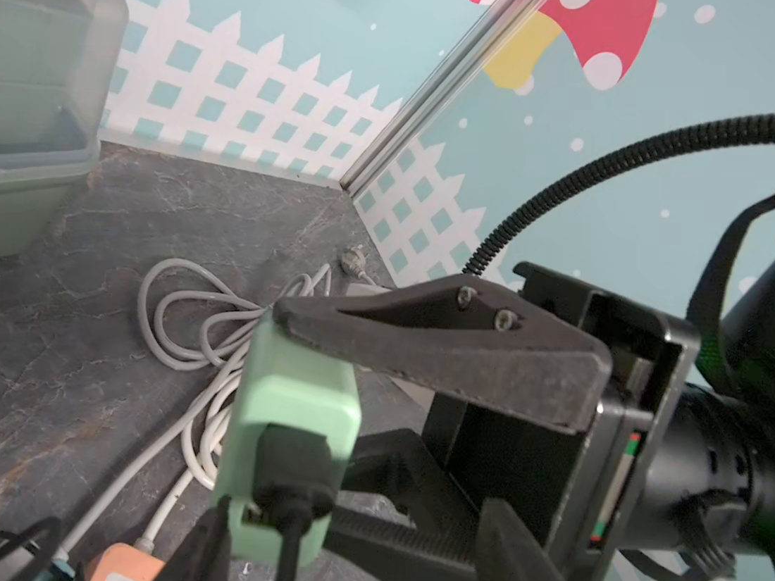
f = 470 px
Report the depth value at the green adapter at [285, 403].
1. 4 in 2. 7 in

1

Operator question: is the green adapter at [285, 403] to the gripper's left in this view?
1. No 2. Yes

2

